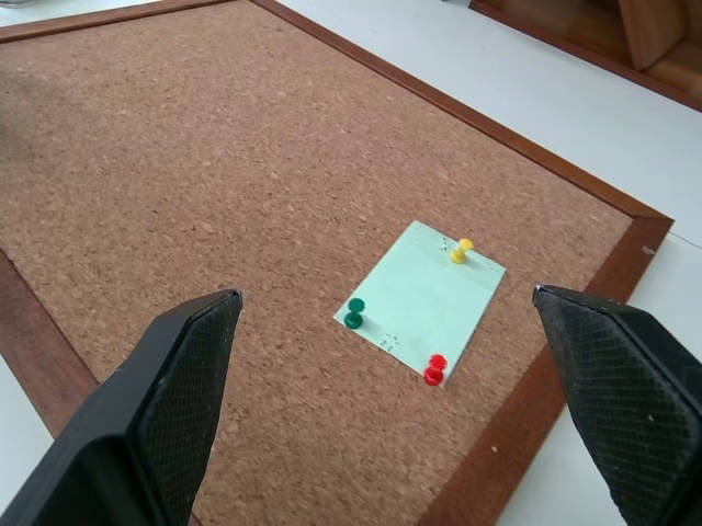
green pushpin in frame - yes
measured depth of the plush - not in the image
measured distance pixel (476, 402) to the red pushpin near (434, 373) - 1.9 cm
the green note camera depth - 18.5 cm
